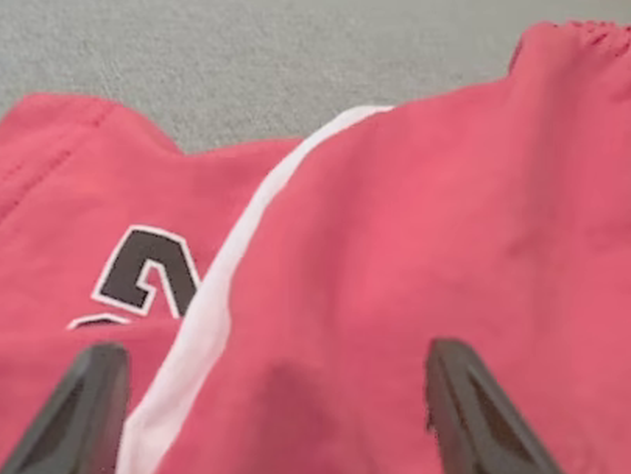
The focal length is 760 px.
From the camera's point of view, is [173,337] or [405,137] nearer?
[173,337]

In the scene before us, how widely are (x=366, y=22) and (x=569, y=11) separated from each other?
140mm

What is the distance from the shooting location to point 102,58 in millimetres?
227

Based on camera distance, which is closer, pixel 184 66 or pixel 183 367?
pixel 183 367

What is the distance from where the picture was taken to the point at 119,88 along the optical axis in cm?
21.4

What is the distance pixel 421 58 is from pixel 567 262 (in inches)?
5.52

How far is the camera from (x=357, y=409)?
118 mm

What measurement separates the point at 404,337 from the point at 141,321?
46 millimetres

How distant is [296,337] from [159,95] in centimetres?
12.2

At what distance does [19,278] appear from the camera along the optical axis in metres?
0.14

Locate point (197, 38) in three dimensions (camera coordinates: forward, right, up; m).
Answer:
(0.254, -0.039, 0.064)

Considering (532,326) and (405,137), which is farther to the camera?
(405,137)

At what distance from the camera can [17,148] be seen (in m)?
0.16

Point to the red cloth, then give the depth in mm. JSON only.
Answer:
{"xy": [368, 334], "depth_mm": 131}

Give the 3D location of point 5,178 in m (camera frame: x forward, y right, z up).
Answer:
(0.152, -0.062, 0.012)

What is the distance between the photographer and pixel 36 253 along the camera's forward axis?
0.458 ft

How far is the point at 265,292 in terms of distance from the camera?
0.405 feet

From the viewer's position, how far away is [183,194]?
0.518 feet
